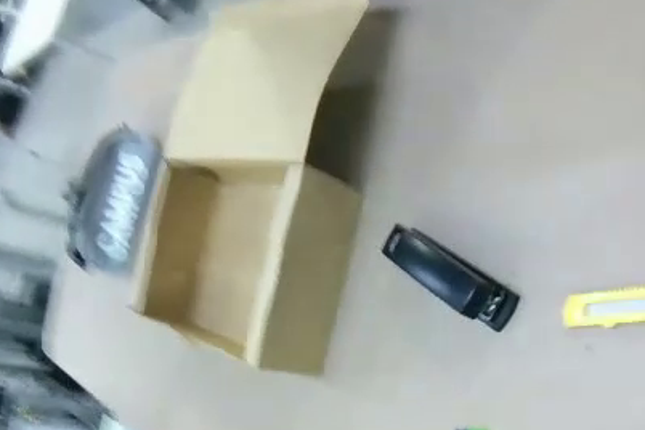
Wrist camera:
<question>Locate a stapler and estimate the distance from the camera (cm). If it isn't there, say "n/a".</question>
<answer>(448, 278), 40.9 centimetres</answer>
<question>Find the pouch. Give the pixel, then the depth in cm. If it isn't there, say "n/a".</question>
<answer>(116, 199), 85.5 centimetres</answer>
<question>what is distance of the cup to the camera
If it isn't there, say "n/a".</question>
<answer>n/a</answer>
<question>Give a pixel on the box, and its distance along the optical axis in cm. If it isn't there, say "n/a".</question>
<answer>(241, 247), 67.2 centimetres</answer>
